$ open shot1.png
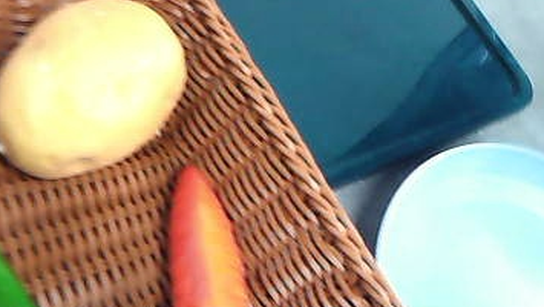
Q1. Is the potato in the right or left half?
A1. Left.

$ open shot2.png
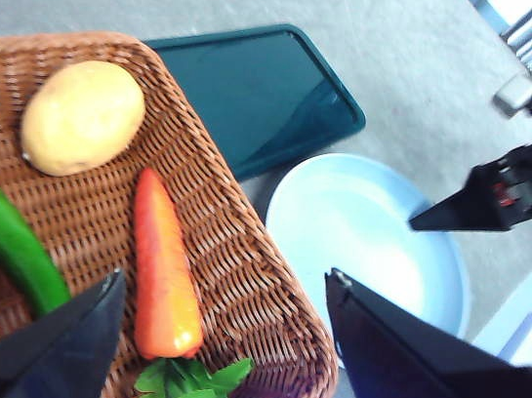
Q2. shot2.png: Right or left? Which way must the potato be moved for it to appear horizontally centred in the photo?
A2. Right.

